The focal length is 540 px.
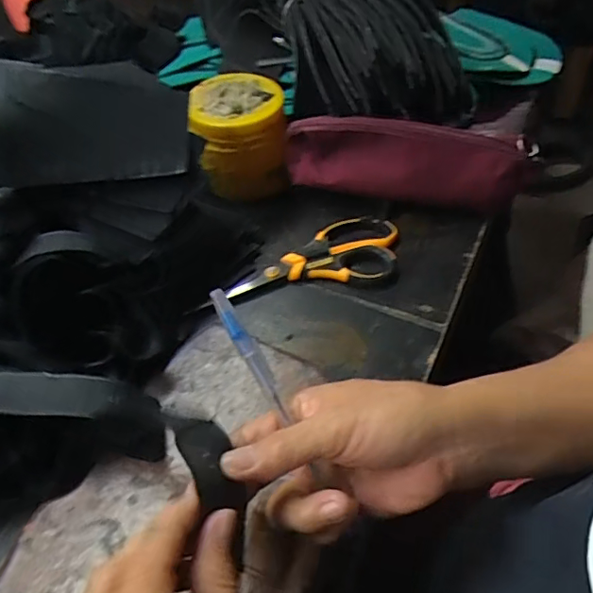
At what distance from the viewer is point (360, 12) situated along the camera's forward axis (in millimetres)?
570

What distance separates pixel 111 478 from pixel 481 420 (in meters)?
0.232

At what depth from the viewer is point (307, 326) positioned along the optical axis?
1.466 ft

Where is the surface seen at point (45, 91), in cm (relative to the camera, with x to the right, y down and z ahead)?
(-17.9, -14.7, 38.2)

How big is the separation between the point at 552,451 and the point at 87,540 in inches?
10.64

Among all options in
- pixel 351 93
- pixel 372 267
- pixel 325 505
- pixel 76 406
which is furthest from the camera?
pixel 351 93

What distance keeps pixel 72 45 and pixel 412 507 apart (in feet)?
2.490

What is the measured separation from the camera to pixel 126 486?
1.121 ft

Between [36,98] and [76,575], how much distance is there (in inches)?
12.35

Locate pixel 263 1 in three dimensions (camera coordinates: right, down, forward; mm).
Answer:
(-39, -355, 644)

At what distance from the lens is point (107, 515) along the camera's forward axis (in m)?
0.328

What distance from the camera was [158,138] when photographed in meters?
0.419

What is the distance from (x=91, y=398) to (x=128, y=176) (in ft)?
0.573

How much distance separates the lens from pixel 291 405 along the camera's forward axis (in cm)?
29.5

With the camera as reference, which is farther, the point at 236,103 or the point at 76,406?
the point at 236,103

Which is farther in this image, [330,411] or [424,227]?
[424,227]

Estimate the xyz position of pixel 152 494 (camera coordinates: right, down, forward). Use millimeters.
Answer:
(-91, 124, 337)

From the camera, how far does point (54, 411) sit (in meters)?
0.321

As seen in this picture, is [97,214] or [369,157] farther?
[369,157]

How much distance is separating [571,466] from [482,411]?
0.209 feet

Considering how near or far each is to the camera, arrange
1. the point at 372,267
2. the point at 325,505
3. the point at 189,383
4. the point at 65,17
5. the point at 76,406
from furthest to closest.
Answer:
the point at 65,17
the point at 372,267
the point at 189,383
the point at 76,406
the point at 325,505

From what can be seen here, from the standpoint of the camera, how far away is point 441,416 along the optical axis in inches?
10.45

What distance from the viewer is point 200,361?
40.3 cm
